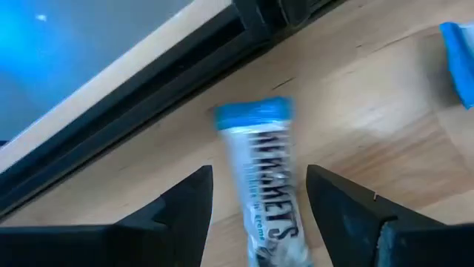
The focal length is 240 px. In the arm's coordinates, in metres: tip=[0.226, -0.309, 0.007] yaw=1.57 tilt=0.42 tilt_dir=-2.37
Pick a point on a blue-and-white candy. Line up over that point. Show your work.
Blue-and-white candy: at (261, 186)
Spot straight below the gripper: (265, 174)
Offset right in the picture ≈ -0.002 m
Offset up in the picture ≈ -0.005 m
Picture right, in the arm's axes = (cos(yaw), sin(yaw)) = (cos(1.57), sin(1.57)) = (0.001, 1.000)
Picture up, in the arm's axes = (-sin(yaw), cos(yaw)) = (-1.000, 0.001)
Move = offset right × picture right + offset up × picture up = -0.002 × (0.001, 1.000) + (-0.005) × (-1.000, 0.001) = (0.005, -0.002) m
Target = tip + move = (0.226, -0.309) + (0.005, -0.002) = (0.231, -0.311) m
Distance to move = √(0.005² + (-0.002)²) = 0.005 m
Already lined up (within 0.02 m)? 0.005 < 0.02, so yes
